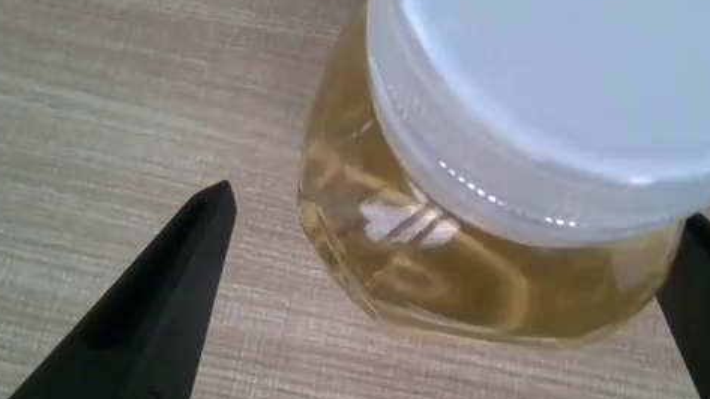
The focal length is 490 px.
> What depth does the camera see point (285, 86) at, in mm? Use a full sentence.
Point (285, 86) sits 234 mm from the camera.
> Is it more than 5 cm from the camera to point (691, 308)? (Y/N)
Y
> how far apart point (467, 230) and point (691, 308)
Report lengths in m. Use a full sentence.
The direct distance between point (467, 230) and point (691, 308) works out to 0.06 m.
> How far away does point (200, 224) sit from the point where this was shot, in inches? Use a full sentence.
The distance between the lens and point (200, 224) is 4 in.
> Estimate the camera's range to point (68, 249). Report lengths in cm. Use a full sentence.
Along the camera's viewing axis, point (68, 249) is 22 cm out.
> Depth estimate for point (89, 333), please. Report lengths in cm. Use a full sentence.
The camera sees point (89, 333) at a depth of 8 cm.
